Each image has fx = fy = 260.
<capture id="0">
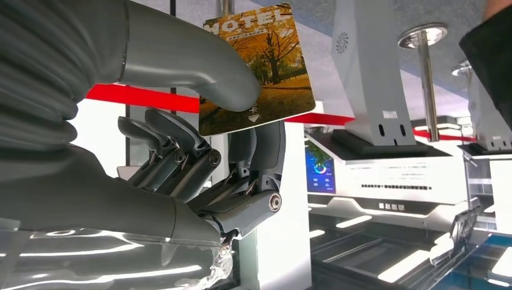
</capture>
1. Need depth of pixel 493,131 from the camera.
approximately 2.68 meters
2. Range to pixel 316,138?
approximately 1.14 meters
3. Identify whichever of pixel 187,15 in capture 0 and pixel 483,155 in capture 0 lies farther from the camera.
pixel 483,155 in capture 0
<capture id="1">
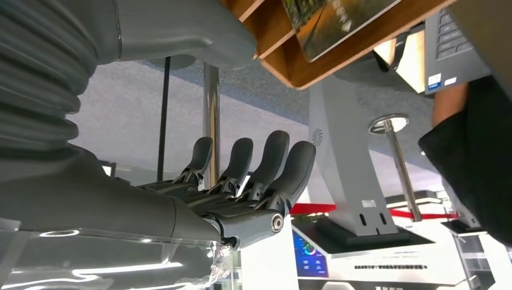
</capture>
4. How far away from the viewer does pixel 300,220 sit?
approximately 1.25 meters
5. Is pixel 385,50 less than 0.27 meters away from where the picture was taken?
nope
